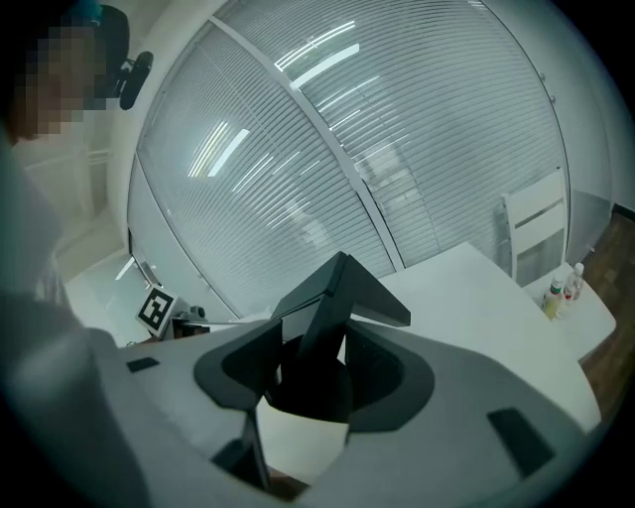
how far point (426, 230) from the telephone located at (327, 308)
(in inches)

Estimated: 21.2 inches.

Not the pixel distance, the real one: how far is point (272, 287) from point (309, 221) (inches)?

Roughly 16.4 inches in a straight line.

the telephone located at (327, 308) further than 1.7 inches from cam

yes

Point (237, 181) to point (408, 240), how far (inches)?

Around 28.1 inches, point to point.

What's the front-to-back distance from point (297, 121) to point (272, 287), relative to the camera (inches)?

Around 13.8 inches deeper.

